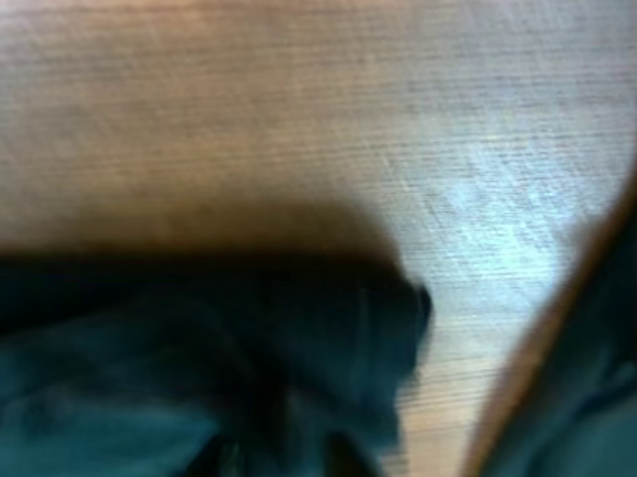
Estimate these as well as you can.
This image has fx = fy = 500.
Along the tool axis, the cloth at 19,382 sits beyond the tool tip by 3.3 centimetres.
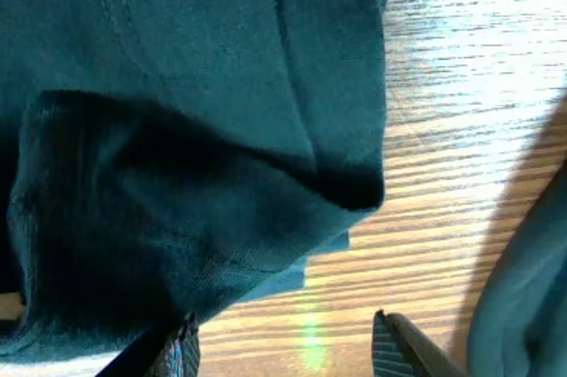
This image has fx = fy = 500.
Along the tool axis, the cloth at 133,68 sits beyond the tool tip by 1.1 centimetres.
